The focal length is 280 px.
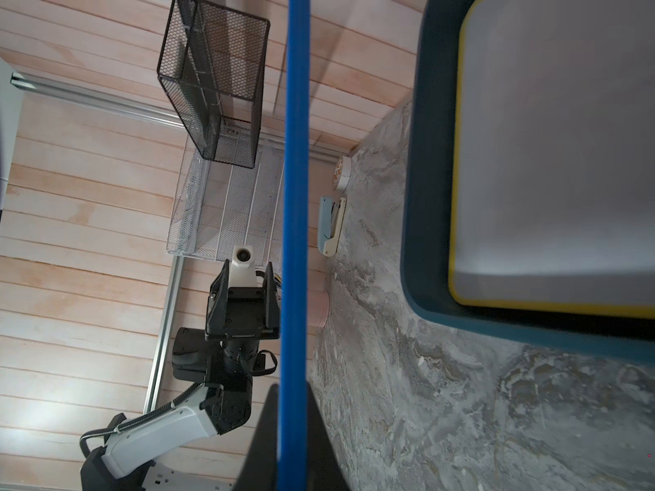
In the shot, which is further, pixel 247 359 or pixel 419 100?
pixel 247 359

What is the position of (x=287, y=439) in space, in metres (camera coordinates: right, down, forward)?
(-0.009, 0.041, 0.061)

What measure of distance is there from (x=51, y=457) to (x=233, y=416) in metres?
0.759

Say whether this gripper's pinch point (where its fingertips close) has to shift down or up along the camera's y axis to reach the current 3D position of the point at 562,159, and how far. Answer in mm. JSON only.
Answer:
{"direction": "up", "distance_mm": 104}

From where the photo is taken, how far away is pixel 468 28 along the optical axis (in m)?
0.318

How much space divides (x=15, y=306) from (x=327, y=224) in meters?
0.879

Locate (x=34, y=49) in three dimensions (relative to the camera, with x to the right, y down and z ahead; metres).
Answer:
(-0.651, -0.407, 0.521)

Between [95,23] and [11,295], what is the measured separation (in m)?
0.697

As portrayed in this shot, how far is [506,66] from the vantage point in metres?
0.269

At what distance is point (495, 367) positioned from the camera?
10.35 inches

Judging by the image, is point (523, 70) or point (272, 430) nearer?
point (272, 430)

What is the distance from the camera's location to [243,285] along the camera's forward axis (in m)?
0.358

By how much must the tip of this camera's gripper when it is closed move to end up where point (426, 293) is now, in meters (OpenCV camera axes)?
(0.102, -0.009, 0.174)

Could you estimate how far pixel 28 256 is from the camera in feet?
2.121

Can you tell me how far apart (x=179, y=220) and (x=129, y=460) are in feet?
1.501

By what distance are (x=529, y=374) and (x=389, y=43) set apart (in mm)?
444

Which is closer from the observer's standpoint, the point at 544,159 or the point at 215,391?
the point at 544,159

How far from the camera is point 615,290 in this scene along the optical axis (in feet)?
0.572

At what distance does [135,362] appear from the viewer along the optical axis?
0.721m

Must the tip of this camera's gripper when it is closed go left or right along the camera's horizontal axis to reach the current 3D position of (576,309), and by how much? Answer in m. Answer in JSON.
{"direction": "right", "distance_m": 0.163}

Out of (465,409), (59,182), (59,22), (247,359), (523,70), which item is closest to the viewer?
(523,70)

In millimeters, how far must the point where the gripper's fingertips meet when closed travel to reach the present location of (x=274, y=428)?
26

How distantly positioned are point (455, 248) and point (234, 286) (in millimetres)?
259

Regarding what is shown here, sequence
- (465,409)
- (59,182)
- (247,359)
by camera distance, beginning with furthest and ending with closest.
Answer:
(59,182) > (247,359) > (465,409)

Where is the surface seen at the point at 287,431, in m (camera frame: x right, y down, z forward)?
(-0.009, 0.039, 0.062)

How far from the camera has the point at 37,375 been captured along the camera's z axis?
65.7cm

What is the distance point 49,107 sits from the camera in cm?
65.1
